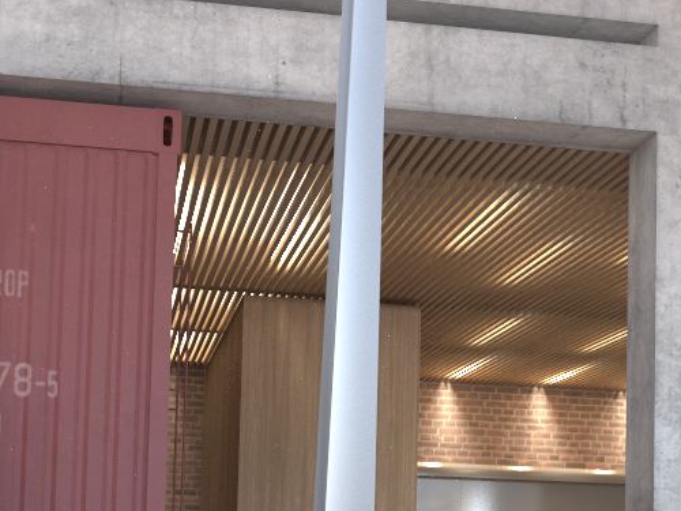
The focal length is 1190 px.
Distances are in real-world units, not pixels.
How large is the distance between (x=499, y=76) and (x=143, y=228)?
1940 millimetres

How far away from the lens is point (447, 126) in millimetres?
6394

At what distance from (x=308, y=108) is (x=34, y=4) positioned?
139cm

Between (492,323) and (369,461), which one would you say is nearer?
(369,461)

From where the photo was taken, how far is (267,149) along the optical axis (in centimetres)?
686

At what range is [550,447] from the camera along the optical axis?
46.5ft

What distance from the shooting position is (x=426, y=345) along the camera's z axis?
12.0 metres

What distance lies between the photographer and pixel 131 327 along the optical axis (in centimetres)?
577

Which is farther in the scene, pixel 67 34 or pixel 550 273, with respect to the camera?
pixel 550 273

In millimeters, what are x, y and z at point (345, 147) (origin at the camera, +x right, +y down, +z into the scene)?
(6, -163, 1948)

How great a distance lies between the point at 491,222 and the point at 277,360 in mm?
2502

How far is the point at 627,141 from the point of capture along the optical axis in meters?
6.56

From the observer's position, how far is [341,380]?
6.07 ft

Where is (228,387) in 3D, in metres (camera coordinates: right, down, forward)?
(-1.02, 1.19, 10.88)

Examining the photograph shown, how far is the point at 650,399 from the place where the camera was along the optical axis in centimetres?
611

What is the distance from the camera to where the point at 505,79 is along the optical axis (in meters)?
6.33

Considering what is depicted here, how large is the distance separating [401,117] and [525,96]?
0.63 meters

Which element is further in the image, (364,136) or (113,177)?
(113,177)

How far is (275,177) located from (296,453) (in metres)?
3.10

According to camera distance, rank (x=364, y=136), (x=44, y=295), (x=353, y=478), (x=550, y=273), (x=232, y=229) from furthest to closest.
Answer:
(x=550, y=273)
(x=232, y=229)
(x=44, y=295)
(x=364, y=136)
(x=353, y=478)

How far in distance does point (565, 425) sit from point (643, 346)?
824 cm

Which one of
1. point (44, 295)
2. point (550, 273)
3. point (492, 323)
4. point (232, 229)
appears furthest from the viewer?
point (492, 323)

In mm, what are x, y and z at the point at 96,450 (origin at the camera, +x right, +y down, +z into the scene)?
(-1162, 909, 5581)
